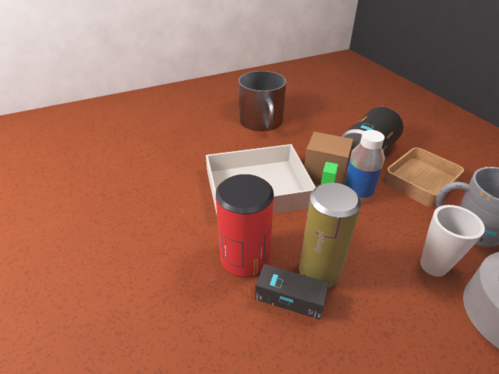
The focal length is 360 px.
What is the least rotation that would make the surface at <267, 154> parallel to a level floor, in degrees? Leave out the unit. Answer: 90
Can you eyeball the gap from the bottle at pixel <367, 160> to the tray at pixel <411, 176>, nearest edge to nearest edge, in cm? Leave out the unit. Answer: 3.5
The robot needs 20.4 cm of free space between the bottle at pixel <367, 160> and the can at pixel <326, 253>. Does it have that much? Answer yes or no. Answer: No
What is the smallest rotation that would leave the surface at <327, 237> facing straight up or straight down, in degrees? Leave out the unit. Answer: 90
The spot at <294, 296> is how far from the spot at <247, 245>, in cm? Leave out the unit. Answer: 7.7
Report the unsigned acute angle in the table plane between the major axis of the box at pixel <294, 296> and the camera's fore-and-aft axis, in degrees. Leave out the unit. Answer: 71
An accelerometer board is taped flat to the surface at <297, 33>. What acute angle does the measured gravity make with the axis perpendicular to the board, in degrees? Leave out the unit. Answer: 90
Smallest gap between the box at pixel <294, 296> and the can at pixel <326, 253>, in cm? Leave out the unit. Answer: 0.5
